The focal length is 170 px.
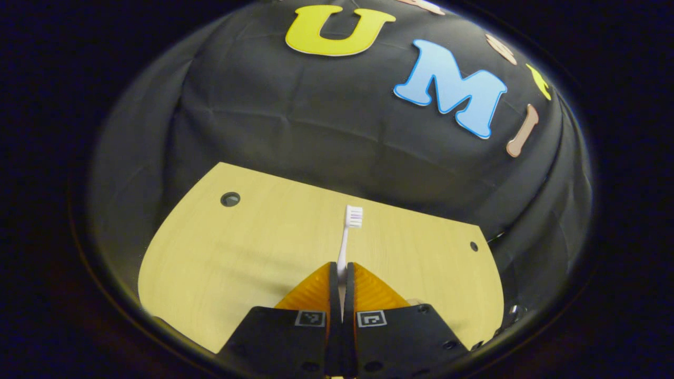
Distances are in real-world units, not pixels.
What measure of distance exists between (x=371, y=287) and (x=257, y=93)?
64.3cm

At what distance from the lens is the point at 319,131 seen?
0.531m

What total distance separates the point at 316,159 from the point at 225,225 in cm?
39.5

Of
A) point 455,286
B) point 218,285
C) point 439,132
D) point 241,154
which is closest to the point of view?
point 218,285

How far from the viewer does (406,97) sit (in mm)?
433

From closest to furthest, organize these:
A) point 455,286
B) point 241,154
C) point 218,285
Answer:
point 218,285, point 455,286, point 241,154

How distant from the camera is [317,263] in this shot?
33.1 cm

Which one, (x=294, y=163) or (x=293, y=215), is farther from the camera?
(x=294, y=163)

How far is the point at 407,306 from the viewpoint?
7.1 cm

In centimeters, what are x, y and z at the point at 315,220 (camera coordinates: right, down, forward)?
(-5.7, 8.8, 43.3)

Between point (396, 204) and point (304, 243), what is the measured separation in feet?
1.518

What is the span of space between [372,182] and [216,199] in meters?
0.536

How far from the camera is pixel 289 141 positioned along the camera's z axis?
55.3 cm

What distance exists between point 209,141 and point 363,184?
2.268 feet

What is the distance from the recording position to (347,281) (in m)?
0.111

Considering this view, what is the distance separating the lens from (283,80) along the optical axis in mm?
413

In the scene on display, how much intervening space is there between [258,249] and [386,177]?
1.657ft

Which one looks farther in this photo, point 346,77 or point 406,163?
point 406,163

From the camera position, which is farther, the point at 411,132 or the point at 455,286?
the point at 411,132

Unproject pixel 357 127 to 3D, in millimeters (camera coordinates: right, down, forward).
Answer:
(66, -238, 514)

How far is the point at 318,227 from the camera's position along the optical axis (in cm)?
41.7

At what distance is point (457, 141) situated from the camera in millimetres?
485

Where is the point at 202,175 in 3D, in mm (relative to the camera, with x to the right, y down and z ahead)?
(-670, -90, 631)
